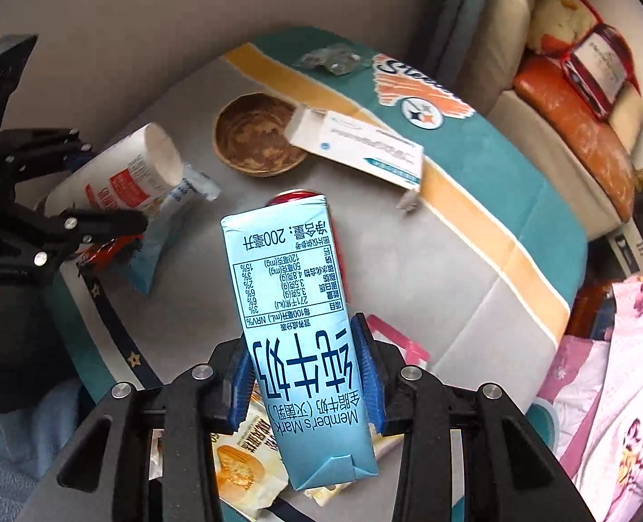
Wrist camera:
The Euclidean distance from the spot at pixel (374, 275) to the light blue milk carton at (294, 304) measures 16.6 centimetres.
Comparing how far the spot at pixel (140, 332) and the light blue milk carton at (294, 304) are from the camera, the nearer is the light blue milk carton at (294, 304).
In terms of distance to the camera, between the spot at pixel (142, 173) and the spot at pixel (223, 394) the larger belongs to the spot at pixel (142, 173).
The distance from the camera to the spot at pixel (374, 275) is 24.6 centimetres.
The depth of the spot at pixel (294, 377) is 8.9 centimetres.
